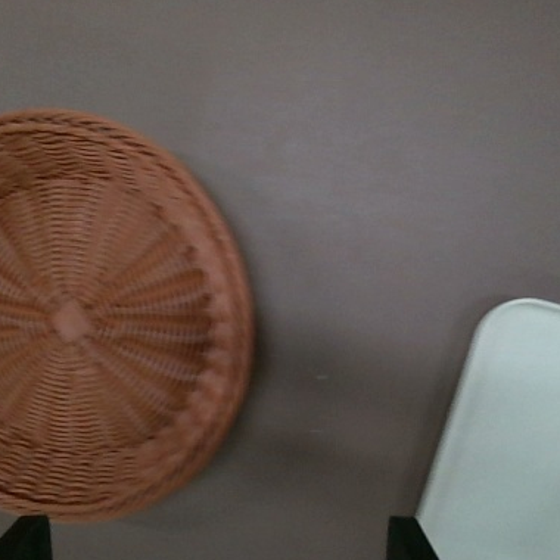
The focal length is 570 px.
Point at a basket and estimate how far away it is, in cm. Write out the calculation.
Location: (58, 310)
Opposite edges: (57, 111), (57, 518)
Apparent size = 518 - 111 = 407 px
True size ≈ 28.7 cm
Distance = focal length · true size / apparent size = 570 · 28.7 / 407 = 40.2 cm
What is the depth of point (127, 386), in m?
0.442
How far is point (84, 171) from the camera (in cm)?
42.3
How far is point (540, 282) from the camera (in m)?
0.408
